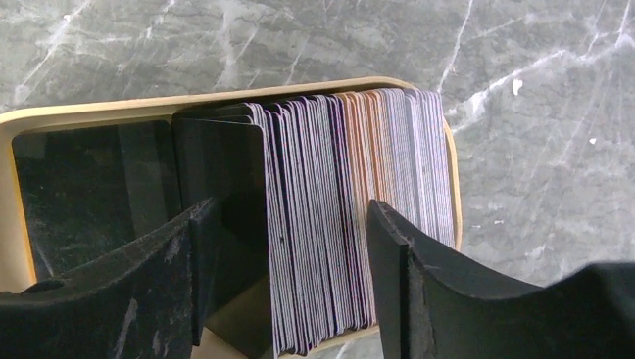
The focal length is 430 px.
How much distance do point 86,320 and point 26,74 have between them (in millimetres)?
137

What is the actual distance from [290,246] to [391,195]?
0.043m

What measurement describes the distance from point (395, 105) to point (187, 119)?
0.257 feet

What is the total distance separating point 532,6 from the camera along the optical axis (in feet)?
0.833

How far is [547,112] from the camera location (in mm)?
266

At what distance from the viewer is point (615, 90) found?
0.949 feet

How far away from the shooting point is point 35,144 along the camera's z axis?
0.149 meters

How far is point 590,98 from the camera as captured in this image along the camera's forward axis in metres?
0.280

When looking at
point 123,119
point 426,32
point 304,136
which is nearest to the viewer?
point 304,136

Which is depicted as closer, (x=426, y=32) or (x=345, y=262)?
(x=345, y=262)

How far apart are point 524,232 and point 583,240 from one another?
2.16 inches

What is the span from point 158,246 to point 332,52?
13.9cm

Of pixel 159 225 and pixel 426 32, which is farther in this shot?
pixel 426 32

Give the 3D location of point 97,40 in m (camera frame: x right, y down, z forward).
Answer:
(-0.088, -0.056, 0.165)

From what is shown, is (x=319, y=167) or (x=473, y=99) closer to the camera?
(x=319, y=167)

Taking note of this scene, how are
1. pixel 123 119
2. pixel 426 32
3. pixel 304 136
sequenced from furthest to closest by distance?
pixel 426 32 > pixel 123 119 > pixel 304 136

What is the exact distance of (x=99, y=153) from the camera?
0.159 meters

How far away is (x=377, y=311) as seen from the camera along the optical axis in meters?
0.129

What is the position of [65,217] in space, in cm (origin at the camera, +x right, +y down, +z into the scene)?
(-9.4, 1.4, 15.6)

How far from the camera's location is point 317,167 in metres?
0.145

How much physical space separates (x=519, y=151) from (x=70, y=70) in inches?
9.51

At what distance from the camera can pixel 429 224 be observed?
16.6 cm

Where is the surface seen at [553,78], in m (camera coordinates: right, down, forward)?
(0.148, -0.064, 0.265)
